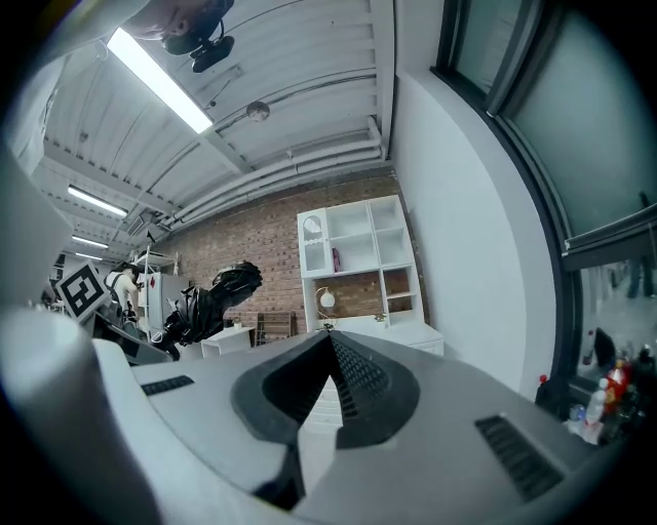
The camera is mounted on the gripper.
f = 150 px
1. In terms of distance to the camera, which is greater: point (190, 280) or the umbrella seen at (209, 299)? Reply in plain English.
Point (190, 280) is further away.
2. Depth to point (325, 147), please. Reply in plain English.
1.80 m from the camera.
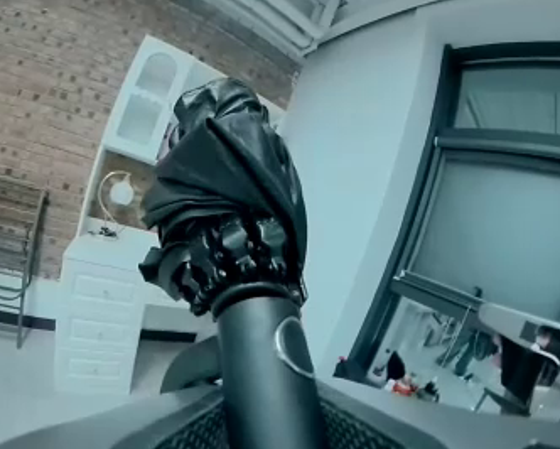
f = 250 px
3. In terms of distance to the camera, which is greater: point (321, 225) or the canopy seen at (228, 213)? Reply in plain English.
Point (321, 225) is further away.
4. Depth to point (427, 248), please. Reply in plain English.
1.27 m from the camera.
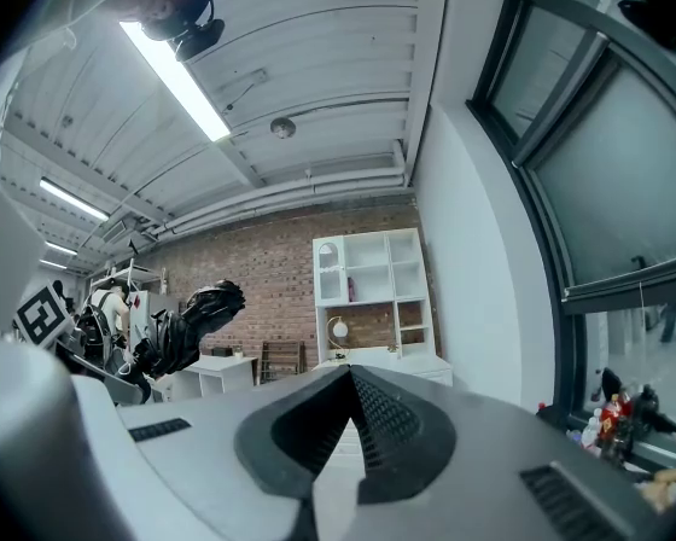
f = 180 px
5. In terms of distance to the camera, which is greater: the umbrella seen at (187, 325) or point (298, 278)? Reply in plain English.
Point (298, 278) is further away.
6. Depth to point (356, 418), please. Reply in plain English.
0.09 m from the camera.
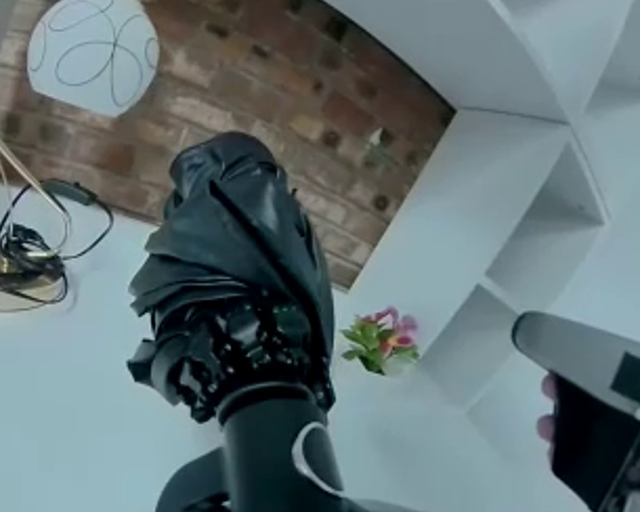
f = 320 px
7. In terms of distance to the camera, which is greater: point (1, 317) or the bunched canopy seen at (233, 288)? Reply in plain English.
Point (1, 317) is further away.
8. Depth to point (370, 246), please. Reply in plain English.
0.75 m from the camera.
